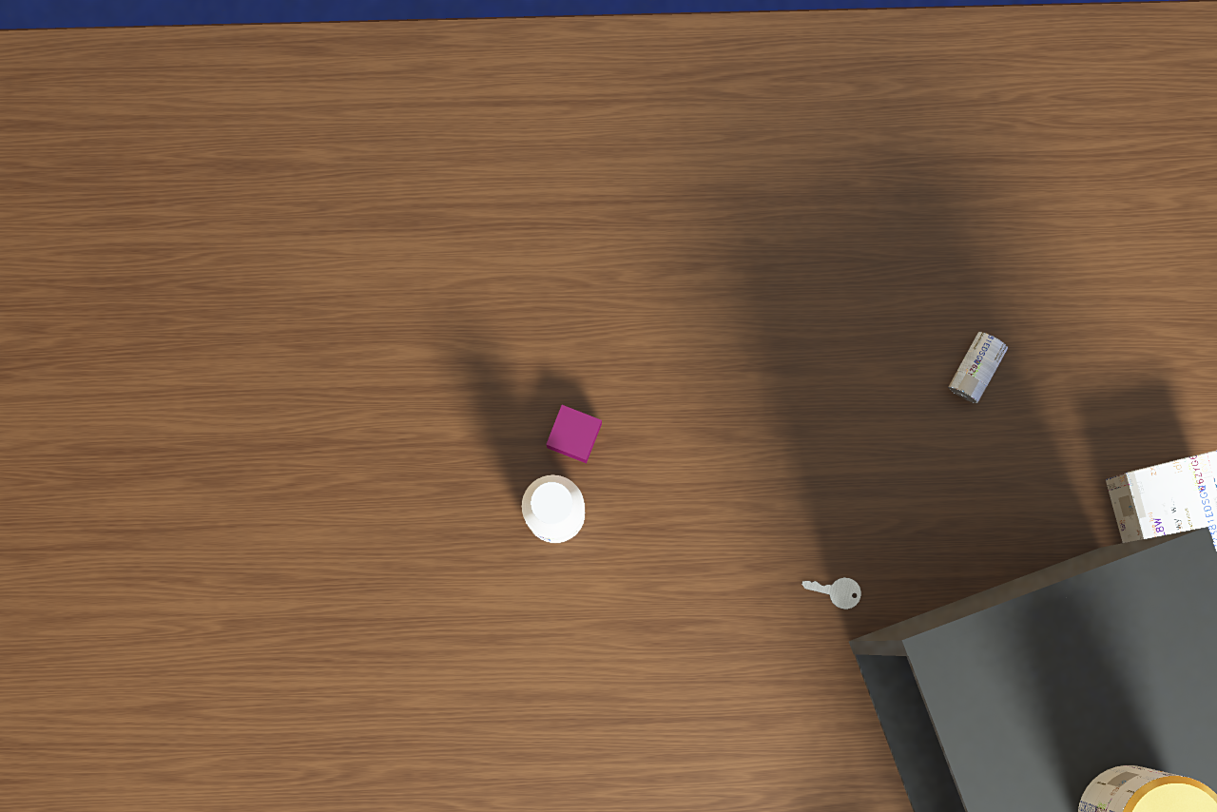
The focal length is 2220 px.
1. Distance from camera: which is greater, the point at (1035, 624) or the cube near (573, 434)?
the cube near (573, 434)
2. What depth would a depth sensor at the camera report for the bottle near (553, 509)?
1.61 m
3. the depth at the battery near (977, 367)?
1.72 m
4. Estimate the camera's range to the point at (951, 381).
1.73 m
